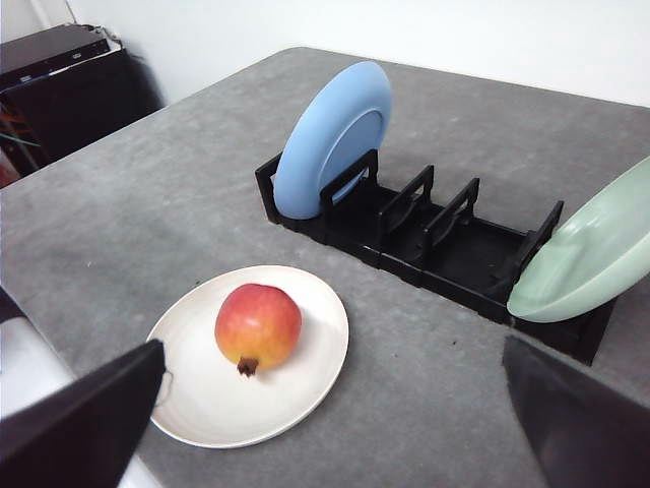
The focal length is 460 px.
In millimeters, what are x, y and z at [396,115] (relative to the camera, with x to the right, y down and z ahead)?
(106, -216, 780)

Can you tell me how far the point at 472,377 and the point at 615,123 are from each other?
1.580ft

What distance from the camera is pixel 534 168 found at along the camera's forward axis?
0.614 metres

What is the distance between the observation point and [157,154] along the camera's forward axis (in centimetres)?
79.5

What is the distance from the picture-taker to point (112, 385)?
3.40 inches

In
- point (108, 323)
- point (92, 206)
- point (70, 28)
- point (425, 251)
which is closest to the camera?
point (425, 251)

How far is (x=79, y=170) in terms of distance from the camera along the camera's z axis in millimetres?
789

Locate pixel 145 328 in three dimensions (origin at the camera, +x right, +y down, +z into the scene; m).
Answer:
(-0.203, 0.093, 0.498)

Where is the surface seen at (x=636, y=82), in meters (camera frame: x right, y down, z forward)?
(0.445, -0.235, 0.678)

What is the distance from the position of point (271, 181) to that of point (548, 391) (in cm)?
51.2

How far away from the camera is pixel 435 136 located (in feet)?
2.332

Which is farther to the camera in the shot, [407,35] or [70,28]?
[70,28]

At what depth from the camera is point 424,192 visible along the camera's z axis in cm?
54.6

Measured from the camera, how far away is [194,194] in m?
0.684

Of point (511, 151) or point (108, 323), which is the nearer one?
point (108, 323)

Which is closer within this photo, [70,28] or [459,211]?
[459,211]

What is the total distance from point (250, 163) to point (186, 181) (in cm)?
10.3

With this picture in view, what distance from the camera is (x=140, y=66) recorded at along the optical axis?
171.7 cm

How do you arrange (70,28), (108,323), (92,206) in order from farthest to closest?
(70,28) > (92,206) > (108,323)

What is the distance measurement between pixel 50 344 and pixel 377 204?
1.328 ft

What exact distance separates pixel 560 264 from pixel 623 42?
423 mm

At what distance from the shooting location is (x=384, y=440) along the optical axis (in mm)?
75
